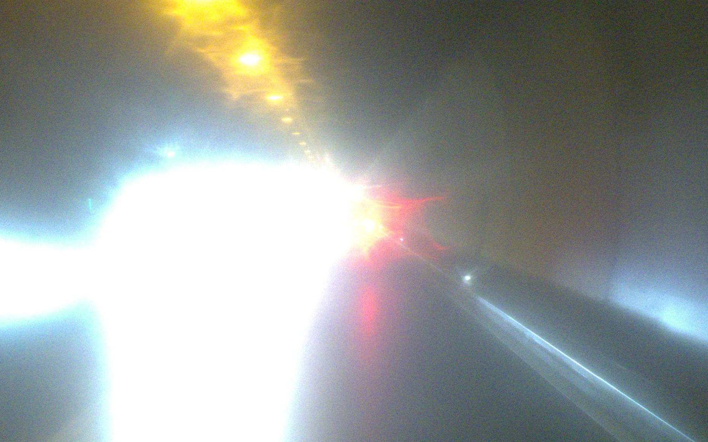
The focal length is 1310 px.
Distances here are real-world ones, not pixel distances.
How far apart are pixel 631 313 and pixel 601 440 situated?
23.1 feet

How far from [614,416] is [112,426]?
3.47 m

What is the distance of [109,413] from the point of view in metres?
9.12

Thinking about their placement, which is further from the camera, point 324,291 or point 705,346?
point 324,291

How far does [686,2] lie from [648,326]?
3366 mm

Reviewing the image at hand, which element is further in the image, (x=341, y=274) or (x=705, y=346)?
(x=341, y=274)

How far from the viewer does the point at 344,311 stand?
26510 millimetres

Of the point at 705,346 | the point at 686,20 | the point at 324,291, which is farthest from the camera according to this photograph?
the point at 324,291

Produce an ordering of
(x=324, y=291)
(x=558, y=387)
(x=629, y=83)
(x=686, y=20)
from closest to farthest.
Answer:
(x=558, y=387), (x=686, y=20), (x=629, y=83), (x=324, y=291)

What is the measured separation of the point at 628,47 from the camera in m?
16.2

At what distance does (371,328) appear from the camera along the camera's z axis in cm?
2625

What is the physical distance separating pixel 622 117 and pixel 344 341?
34.5 ft

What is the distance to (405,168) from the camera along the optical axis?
26.6 meters

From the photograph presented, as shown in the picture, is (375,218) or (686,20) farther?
(375,218)

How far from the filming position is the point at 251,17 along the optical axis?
25.2 meters

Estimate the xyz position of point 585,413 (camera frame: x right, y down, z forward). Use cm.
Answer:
(166, 138, 943)

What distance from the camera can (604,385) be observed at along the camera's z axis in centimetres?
1019

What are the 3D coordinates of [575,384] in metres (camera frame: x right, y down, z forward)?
(1.83, 1.34, 10.78)

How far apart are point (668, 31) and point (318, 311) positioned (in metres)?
13.7

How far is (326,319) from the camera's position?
1038 inches

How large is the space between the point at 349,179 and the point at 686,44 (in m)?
13.4

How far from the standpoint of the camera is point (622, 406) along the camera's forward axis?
31.0 ft

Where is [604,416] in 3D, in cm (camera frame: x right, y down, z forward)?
(176, 137, 923)
